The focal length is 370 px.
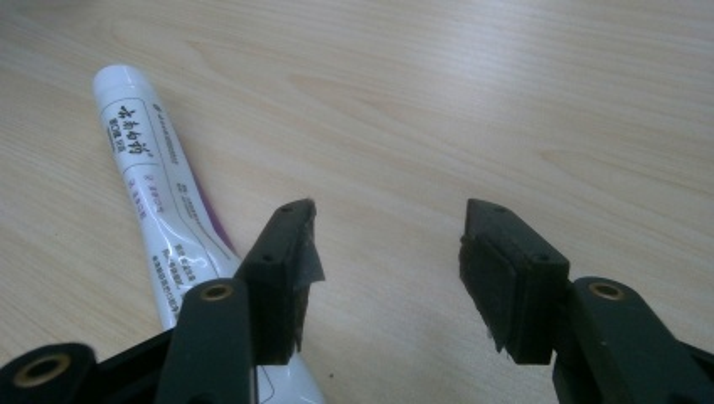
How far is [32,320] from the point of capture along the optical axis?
0.15m

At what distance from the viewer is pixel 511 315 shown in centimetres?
7.3

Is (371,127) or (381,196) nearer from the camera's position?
(381,196)

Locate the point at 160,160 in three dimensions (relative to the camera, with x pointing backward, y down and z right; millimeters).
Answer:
(-156, -18, -84)

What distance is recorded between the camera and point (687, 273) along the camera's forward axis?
14.1cm

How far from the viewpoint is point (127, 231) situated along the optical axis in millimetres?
168

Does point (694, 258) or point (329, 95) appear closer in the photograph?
point (694, 258)

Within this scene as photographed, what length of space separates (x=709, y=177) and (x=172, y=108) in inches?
10.77

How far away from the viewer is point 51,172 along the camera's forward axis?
19.1 centimetres

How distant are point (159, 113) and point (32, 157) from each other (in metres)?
0.09

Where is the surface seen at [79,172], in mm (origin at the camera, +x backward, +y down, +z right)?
(-190, -15, -144)

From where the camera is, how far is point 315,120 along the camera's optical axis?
0.654 ft

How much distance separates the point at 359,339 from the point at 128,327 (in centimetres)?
9.2

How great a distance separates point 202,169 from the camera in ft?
0.61

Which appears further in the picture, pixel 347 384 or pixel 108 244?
pixel 108 244

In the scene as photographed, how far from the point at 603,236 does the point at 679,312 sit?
35 millimetres

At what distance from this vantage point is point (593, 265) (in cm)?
14.6
